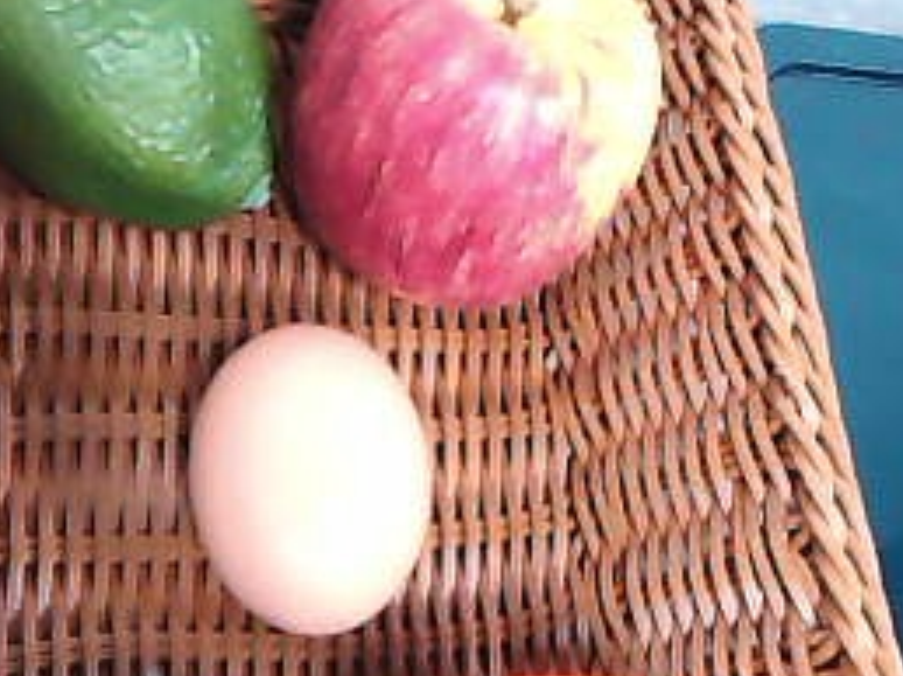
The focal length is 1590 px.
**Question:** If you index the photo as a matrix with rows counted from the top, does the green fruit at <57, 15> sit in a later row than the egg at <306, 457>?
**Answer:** No

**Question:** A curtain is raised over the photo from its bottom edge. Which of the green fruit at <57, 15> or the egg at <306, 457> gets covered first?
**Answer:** The egg

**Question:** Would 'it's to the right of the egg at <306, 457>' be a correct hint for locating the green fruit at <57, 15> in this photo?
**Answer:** No

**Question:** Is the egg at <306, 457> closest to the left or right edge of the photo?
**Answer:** Left

